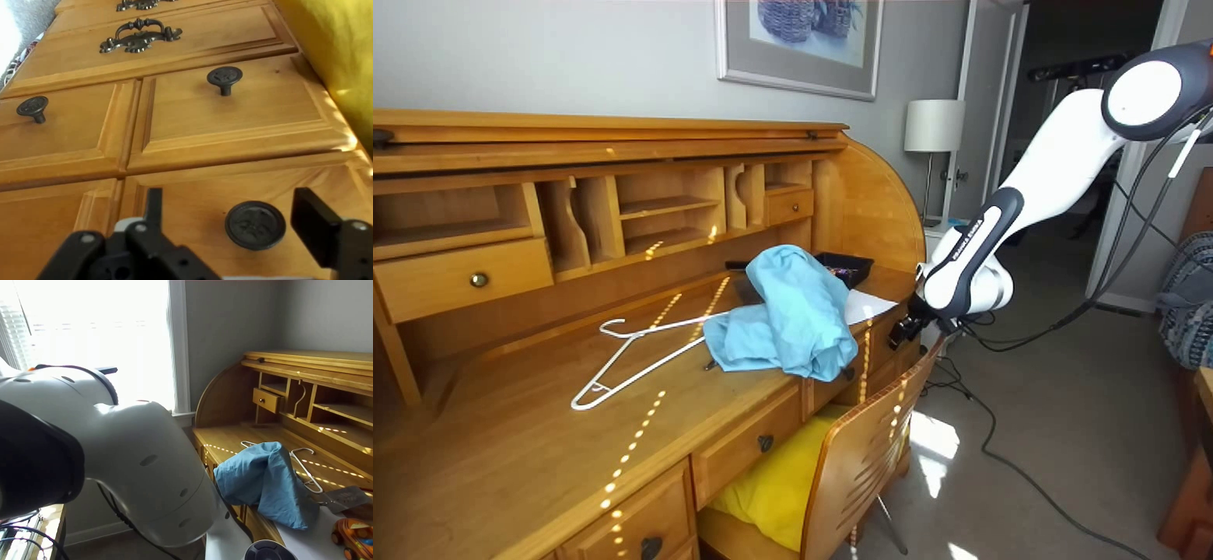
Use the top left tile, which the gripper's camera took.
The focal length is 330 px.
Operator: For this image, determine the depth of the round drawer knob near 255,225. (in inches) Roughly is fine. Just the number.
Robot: 7
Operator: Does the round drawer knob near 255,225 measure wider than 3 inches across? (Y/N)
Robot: N
